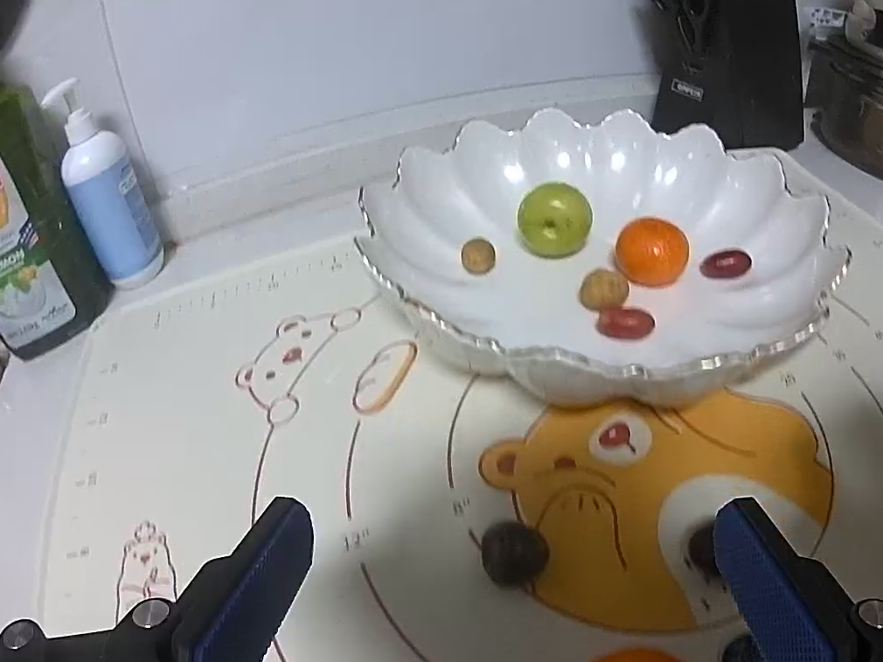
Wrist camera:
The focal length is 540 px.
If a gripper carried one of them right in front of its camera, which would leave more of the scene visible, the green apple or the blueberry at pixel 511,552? the blueberry
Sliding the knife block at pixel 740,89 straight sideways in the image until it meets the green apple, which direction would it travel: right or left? left
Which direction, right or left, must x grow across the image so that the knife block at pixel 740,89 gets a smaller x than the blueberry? left
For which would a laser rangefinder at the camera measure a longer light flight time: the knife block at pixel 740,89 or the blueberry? the knife block
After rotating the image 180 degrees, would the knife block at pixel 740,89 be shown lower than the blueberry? yes
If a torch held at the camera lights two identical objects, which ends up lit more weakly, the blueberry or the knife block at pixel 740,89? the knife block
